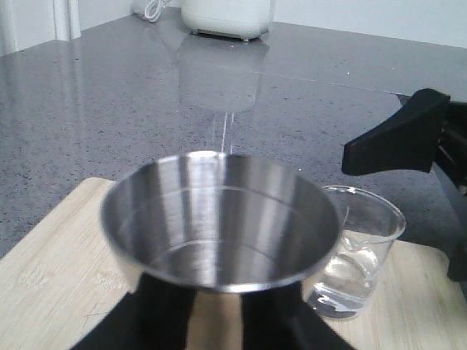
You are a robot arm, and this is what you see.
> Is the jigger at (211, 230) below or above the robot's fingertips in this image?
Above.
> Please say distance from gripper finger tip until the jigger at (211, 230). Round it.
About 2 centimetres.
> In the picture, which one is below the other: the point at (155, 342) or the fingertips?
The point at (155, 342).
